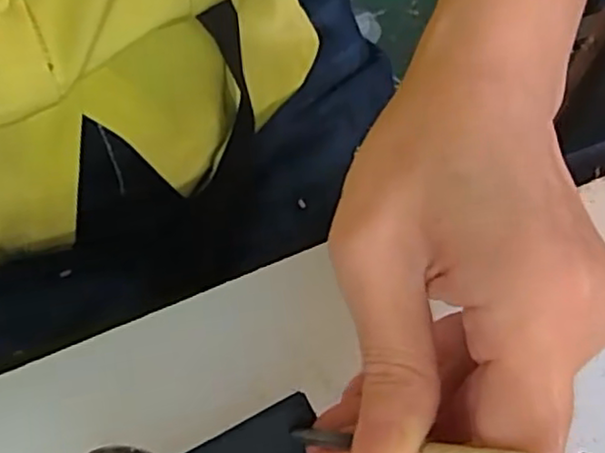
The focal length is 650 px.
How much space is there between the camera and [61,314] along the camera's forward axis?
0.332m

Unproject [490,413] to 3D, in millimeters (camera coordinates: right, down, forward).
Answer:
(39, 39, 132)

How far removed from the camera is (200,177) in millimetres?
342

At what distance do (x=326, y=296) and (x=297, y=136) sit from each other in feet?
0.553

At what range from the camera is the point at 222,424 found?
0.201m

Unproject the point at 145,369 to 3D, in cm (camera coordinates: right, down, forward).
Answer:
(-4.8, 4.5, 20.6)

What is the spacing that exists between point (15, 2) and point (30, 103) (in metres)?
0.046

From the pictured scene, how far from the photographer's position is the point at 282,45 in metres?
0.358

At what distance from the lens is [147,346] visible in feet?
0.683

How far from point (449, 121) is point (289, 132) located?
20.7 centimetres

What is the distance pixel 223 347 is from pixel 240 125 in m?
0.168

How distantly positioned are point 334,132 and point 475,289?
242mm

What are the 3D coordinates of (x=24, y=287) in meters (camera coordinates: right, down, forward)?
(-0.138, 0.031, 0.335)

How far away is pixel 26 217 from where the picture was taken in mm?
305

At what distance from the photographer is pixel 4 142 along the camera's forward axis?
0.289 metres

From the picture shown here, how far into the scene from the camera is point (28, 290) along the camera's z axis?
334mm

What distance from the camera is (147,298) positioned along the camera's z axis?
0.343 m
